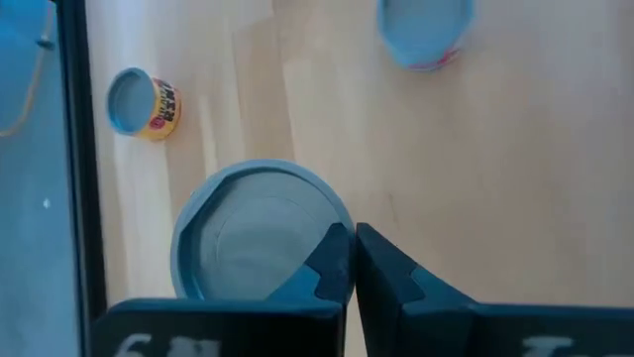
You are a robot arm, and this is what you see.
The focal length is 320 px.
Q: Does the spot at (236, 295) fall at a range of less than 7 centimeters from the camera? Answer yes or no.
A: no
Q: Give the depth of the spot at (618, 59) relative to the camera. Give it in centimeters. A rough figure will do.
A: That's 21 centimeters.
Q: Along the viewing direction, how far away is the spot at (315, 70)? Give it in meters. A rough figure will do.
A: Somewhere near 0.28 meters.
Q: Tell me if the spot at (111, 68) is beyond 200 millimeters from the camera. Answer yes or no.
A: yes
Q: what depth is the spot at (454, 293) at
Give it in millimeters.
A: I'd say 62 millimeters.
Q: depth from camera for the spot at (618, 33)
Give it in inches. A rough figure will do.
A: 8 inches from the camera.
